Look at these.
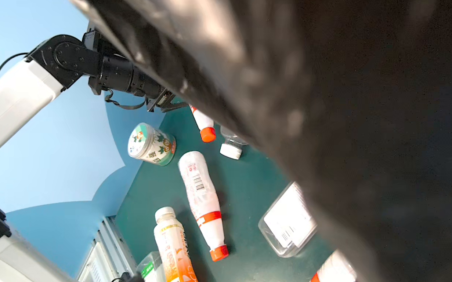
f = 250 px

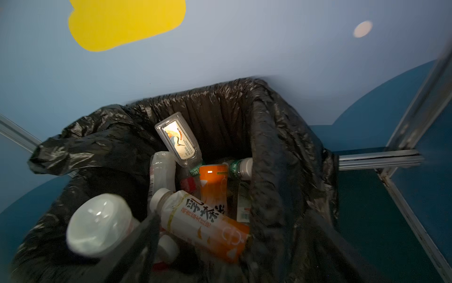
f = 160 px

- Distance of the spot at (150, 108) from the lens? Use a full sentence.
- The camera sees the spot at (150, 108) at a depth of 34.3 cm.
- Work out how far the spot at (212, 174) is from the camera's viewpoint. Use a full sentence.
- The estimated depth of the spot at (212, 174) from the camera is 29.0 cm.
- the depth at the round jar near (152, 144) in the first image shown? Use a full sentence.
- From the lens, the round jar near (152, 144) in the first image shown is about 60.1 cm away.
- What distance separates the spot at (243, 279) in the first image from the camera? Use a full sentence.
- The z-distance from the camera to the spot at (243, 279) in the first image is 41.3 cm.
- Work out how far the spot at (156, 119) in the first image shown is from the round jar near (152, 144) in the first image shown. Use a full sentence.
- Going straight from the spot at (156, 119) in the first image shown to the round jar near (152, 144) in the first image shown covers 16.1 cm.
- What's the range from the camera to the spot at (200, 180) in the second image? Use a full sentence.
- The z-distance from the camera to the spot at (200, 180) in the second image is 29.8 cm.
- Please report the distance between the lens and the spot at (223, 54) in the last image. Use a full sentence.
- The spot at (223, 54) in the last image lies at roughly 32.1 cm from the camera.
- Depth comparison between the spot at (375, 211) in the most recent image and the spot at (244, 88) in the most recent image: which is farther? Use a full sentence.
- Of the spot at (375, 211) in the most recent image and the spot at (244, 88) in the most recent image, the one with the larger depth is the spot at (375, 211) in the most recent image.
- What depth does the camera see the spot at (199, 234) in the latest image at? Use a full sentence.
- The spot at (199, 234) in the latest image has a depth from the camera of 19.5 cm.
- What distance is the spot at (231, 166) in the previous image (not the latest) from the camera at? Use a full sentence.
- Looking through the camera, the spot at (231, 166) in the previous image (not the latest) is about 50.7 cm away.
